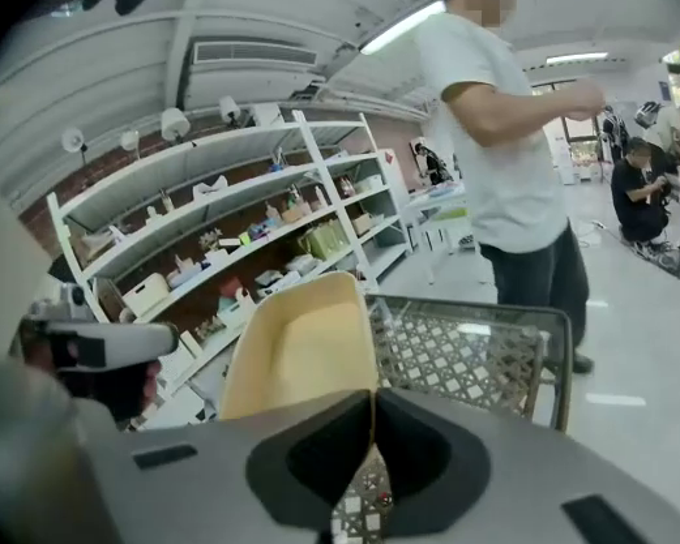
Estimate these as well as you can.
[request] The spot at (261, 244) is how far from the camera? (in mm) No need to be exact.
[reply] 1433 millimetres.
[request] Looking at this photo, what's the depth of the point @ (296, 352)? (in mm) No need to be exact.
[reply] 165 millimetres.
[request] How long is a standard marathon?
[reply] A standard marathon is about 42.2 kilometres long.
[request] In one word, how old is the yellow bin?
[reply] Unknown
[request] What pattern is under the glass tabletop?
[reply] It has a woven, lattice-like pattern with light diamond-shaped gaps.
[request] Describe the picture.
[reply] A gripper's jaws hold the edge of a pale yellow bin beside a glass-topped table, with white shelves of assorted items and several people in a bright room.
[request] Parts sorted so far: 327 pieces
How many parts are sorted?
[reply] 327 pieces have been sorted so far.
